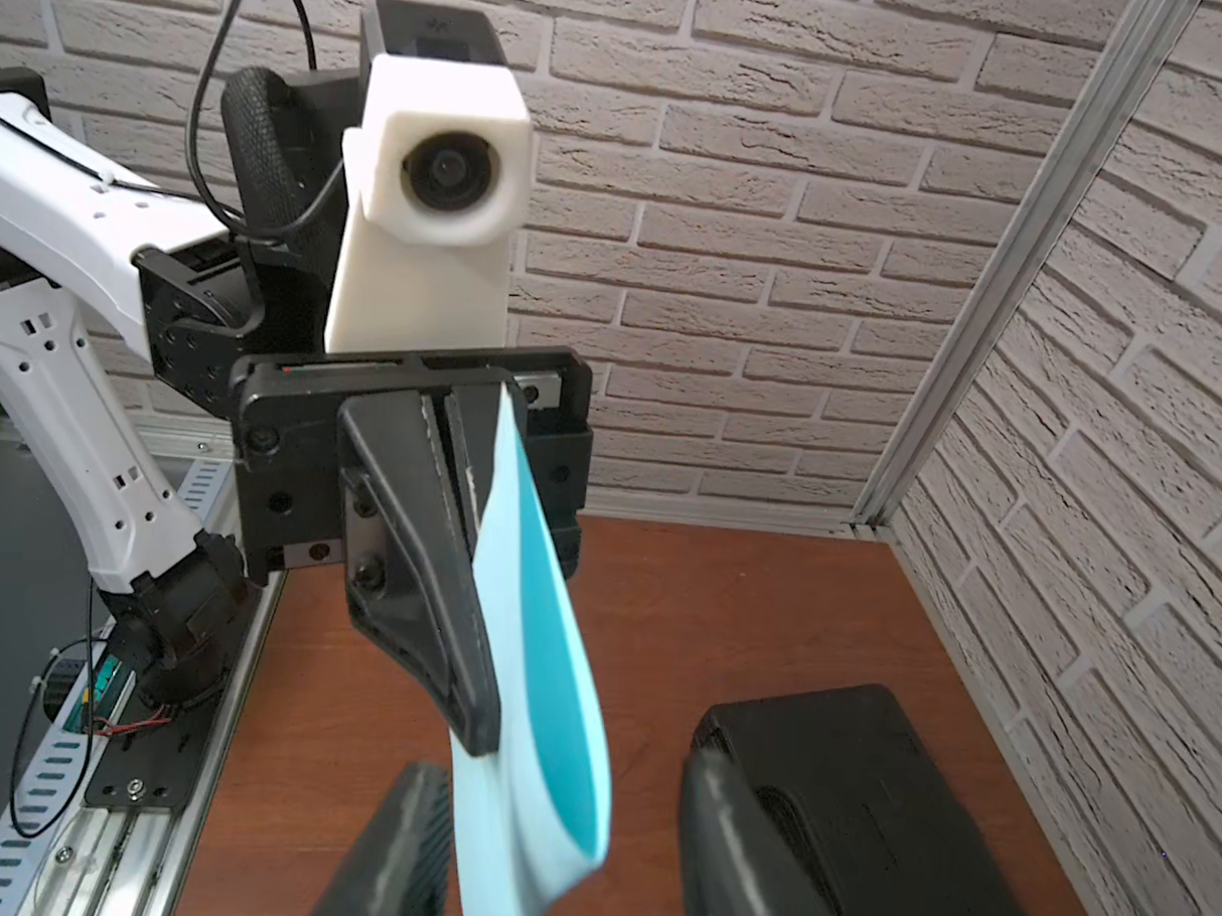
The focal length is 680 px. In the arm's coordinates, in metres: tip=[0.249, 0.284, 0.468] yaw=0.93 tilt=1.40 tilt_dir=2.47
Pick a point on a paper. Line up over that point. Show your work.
Paper: pixel (536, 708)
Spot straight below the gripper: (578, 803)
Offset right in the image ≈ -0.006 m
Offset up in the image ≈ 0.018 m
Image right, in the arm's axes = (cos(yaw), sin(yaw)) = (cos(0.93), sin(0.93)) = (0.598, 0.802)
Image up, in the arm's axes = (-sin(yaw), cos(yaw)) = (-0.802, 0.598)
Move = offset right · image right + offset up · image up = -0.006 · (0.598, 0.802) + 0.018 · (-0.802, 0.598) = (-0.018, 0.006) m
Goal = tip + move = (0.249, 0.284) + (-0.018, 0.006) = (0.231, 0.290) m
Length of the move = √((-0.018)² + 0.006²) = 0.019 m
Lined up before the move (within 0.02 m)? 0.019 < 0.02, so yes
